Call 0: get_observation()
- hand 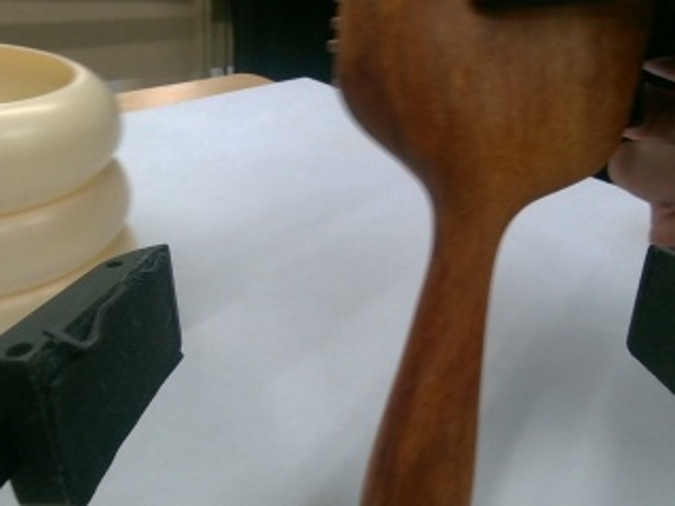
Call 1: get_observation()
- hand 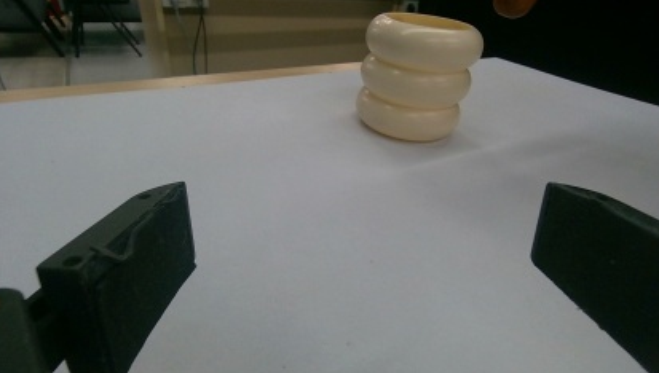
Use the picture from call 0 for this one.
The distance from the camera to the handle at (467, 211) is 0.079 metres.
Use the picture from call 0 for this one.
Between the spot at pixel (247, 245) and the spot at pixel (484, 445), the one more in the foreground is the spot at pixel (484, 445).
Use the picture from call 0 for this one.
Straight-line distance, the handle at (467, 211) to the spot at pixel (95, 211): 0.155 metres.
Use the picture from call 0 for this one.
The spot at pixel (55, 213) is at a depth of 0.168 metres.
